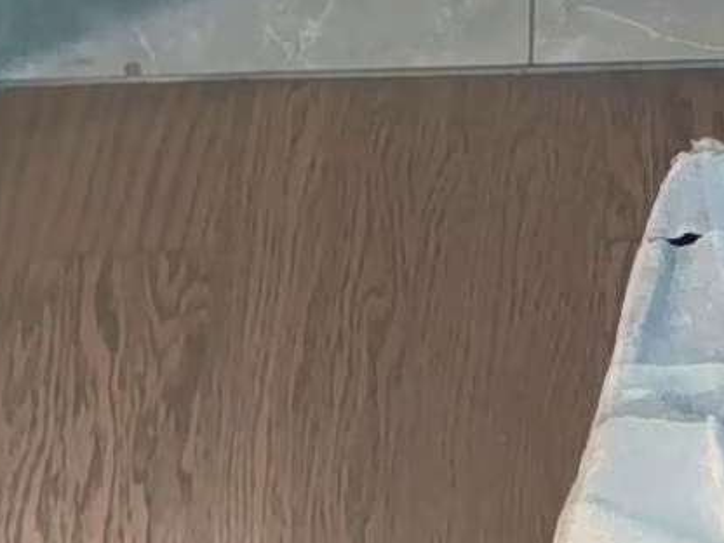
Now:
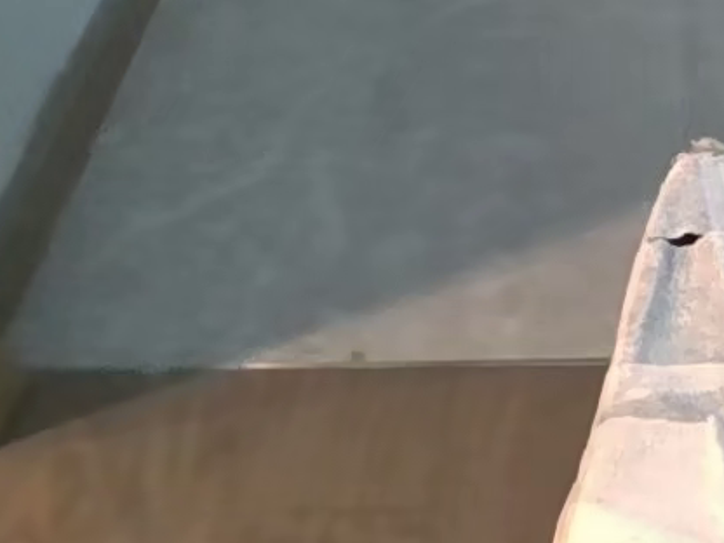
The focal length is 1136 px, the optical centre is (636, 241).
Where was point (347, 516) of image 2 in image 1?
[126, 260]
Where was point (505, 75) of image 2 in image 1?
out of view
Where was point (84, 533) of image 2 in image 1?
out of view
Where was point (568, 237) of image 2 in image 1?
out of view
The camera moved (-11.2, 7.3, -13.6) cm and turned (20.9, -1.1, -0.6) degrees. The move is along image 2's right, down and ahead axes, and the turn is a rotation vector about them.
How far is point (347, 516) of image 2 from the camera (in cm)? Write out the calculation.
Same point in image 1: (126, 260)
Lens distortion: small
Corrected for the turn = (126, 260) rotated by (-20.9, 1.1, 0.6) degrees = (112, 689)
Shift in x = 112 − 347 = -235 px
Pixels from centre = 112 − 636 = -524 px
Depth = (focal length × move right − pixels from centre × move ahead) / shift = (1136 × (-11.2) − (-524) × (-13.6)) / (-235) = (-12723.2 − 7126.4) / (-235) = -19849.6 / (-235) = 84.5 cm
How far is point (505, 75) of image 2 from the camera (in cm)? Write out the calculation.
Same point in image 1: out of view, so can't triangulate
Depth by eye ≈ 117.2 cm
